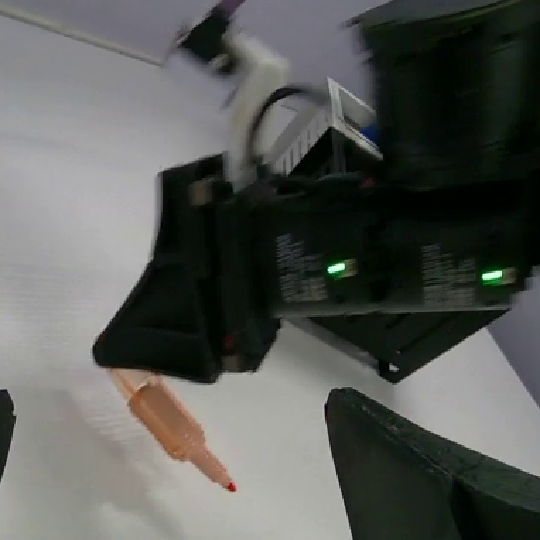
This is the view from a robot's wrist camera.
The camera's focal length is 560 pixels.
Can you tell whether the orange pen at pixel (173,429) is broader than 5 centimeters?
No
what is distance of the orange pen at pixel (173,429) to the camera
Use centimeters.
Roughly 31 centimeters from the viewpoint.
